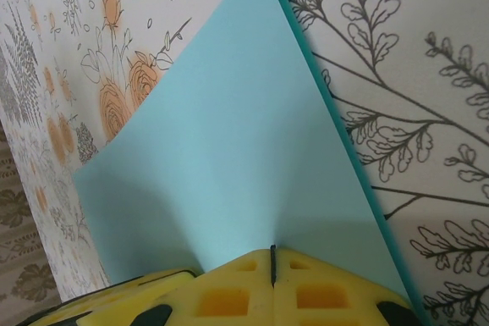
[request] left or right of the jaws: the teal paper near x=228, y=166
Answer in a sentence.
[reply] The teal paper near x=228, y=166 lies to the gripper's left.
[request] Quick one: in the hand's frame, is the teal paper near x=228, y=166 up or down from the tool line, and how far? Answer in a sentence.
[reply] The up/down offset of the teal paper near x=228, y=166 from the tool axis, in gripper coordinates, is 2.2 cm up.
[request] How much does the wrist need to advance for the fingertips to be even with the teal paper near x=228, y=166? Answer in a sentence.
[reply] Along where the gripper points, the separation between its tips and the teal paper near x=228, y=166 is 1.7 cm.
